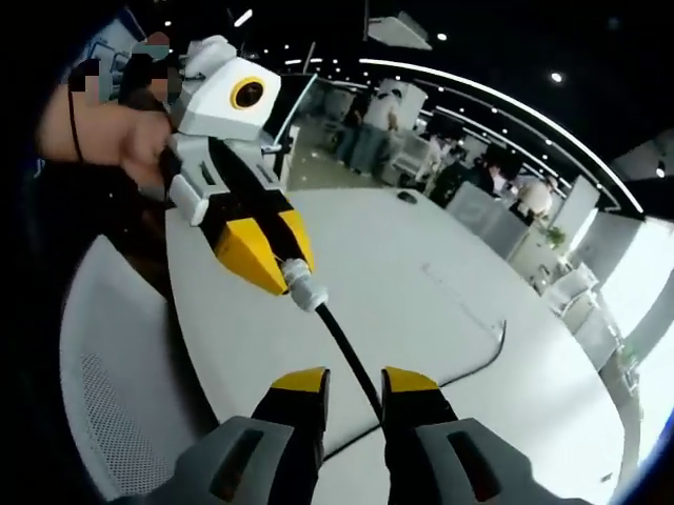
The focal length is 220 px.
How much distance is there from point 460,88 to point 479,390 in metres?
5.490

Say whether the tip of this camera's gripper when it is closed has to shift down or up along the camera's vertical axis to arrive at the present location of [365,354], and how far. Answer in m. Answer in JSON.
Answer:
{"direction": "down", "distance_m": 0.091}

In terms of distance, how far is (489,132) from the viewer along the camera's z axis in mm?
3792

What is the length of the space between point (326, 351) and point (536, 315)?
855mm

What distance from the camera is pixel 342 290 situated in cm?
43.8

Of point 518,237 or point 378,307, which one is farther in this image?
point 518,237

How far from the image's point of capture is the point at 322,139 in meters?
4.172

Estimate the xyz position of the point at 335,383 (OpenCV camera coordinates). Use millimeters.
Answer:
(-18, 178, 290)

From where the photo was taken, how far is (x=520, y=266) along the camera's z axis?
2332 millimetres

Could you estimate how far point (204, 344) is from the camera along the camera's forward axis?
261 millimetres

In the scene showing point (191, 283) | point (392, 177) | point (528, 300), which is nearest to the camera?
point (191, 283)

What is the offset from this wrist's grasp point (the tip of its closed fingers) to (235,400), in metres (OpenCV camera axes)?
(-0.150, 0.119, 0.096)

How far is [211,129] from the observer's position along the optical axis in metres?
0.117

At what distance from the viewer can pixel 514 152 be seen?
11.766 feet

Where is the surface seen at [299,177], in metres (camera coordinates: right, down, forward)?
(-0.610, -1.071, 2.650)

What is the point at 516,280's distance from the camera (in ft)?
2.616

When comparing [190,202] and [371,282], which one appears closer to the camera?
[190,202]

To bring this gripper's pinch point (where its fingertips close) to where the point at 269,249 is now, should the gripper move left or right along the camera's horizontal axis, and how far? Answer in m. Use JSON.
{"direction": "left", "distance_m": 0.049}

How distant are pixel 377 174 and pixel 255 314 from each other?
11.480 feet

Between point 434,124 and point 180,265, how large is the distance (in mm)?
3632

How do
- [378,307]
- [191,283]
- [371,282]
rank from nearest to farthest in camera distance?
[191,283] < [378,307] < [371,282]

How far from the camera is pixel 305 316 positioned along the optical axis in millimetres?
366

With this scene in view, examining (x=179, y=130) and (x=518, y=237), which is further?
(x=518, y=237)

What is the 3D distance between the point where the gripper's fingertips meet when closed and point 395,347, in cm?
27.5

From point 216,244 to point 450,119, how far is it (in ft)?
12.212

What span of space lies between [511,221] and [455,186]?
161.1cm

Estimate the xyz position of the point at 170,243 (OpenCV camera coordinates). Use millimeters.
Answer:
(-381, -38, 366)
